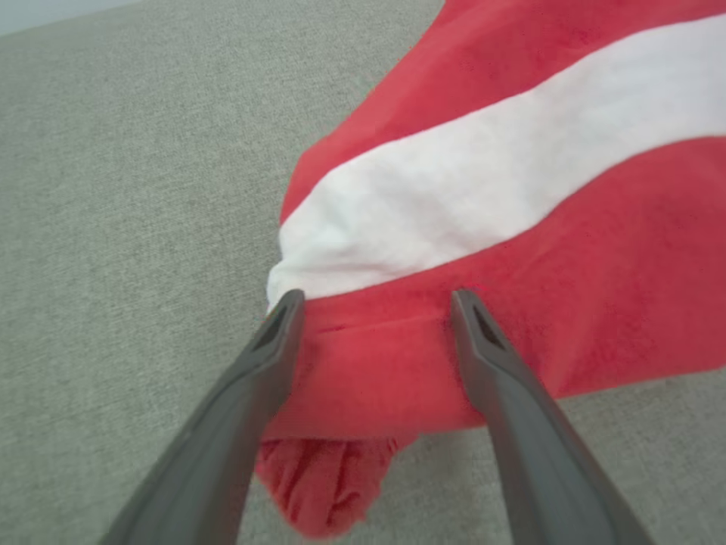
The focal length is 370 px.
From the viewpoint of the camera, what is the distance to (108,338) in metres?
0.123

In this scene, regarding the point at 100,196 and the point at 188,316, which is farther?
the point at 100,196

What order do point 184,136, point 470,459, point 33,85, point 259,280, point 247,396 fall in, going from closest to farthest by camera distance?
point 247,396 → point 470,459 → point 259,280 → point 184,136 → point 33,85

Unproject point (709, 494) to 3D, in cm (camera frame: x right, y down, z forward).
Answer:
(10.6, 6.8, 10.7)

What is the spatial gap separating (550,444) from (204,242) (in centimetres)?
12.2

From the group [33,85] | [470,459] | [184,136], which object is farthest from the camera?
[33,85]

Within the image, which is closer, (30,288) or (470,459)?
(470,459)

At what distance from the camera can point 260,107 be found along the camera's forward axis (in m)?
0.163

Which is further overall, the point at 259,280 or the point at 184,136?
the point at 184,136

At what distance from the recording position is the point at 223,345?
121mm

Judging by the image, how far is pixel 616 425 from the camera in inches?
4.41

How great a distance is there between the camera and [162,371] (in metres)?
0.118

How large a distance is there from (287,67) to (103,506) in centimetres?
18.2

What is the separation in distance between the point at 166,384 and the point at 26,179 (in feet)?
0.371

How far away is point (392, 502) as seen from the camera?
10.5 centimetres

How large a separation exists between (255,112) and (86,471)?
143 millimetres

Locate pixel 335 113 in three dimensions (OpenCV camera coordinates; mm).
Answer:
(-12, -69, 159)

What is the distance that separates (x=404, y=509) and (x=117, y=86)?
21.3 cm

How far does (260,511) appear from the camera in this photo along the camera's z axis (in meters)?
0.104

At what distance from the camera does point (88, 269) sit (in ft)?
0.435

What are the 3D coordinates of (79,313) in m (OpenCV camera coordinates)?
(-0.096, 0.014, 0.126)

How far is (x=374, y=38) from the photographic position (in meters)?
0.182
